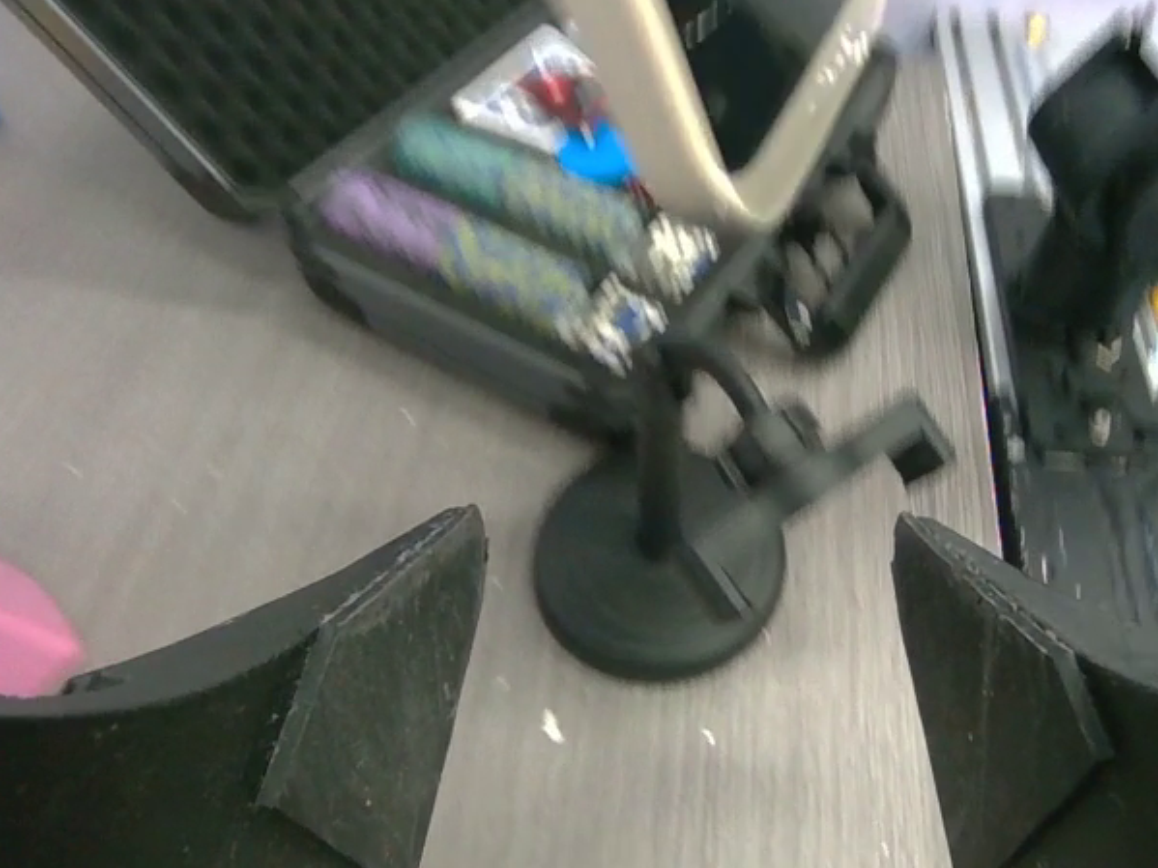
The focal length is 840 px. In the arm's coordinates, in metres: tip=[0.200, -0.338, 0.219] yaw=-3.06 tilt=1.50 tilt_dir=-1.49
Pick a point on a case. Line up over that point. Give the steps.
Case: at (260, 62)
Where the gripper would land: (686, 796)
Error right in the image ≈ -0.225 m
Error up in the image ≈ 0.337 m
Image right, in the arm's axes = (cos(yaw), sin(yaw)) = (cos(-3.06), sin(-3.06)) = (-0.997, -0.082)
Image up, in the arm's axes = (-sin(yaw), cos(yaw)) = (0.082, -0.997)
Move = error right · image right + error up · image up = -0.225 · (-0.997, -0.082) + 0.337 · (0.082, -0.997) = (0.252, -0.318) m
Target = tip + move = (0.200, -0.338) + (0.252, -0.318) = (0.452, -0.656) m
Length of the move = √(0.252² + (-0.318)²) = 0.406 m
Lined up before moving (within 0.02 m)? 0.406 ≥ 0.02, so no
